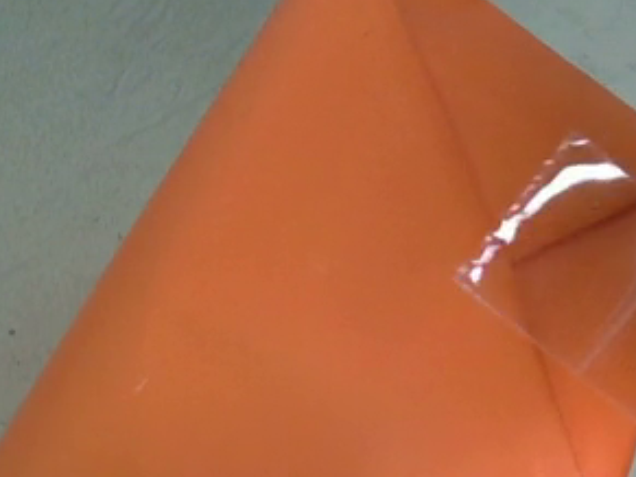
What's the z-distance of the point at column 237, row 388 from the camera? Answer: 9.2 centimetres
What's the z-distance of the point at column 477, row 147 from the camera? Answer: 11.0 centimetres
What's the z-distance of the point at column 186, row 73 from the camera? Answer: 27.3 centimetres
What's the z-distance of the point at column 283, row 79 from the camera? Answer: 10.7 centimetres
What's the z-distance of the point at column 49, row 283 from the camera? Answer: 24.1 centimetres
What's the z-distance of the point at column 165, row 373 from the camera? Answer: 9.0 centimetres
